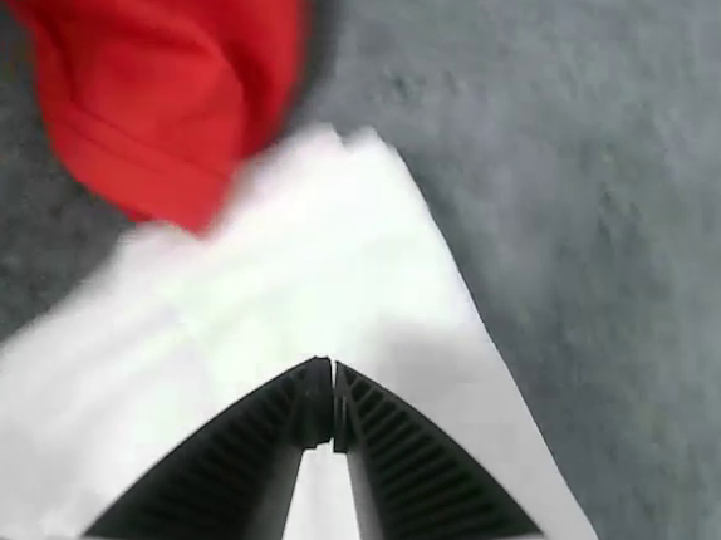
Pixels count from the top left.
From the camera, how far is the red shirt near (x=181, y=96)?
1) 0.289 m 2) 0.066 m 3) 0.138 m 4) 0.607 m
3
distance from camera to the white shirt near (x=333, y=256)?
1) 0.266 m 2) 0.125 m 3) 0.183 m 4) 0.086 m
3
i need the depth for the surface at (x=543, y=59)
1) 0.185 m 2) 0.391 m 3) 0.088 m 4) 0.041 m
1
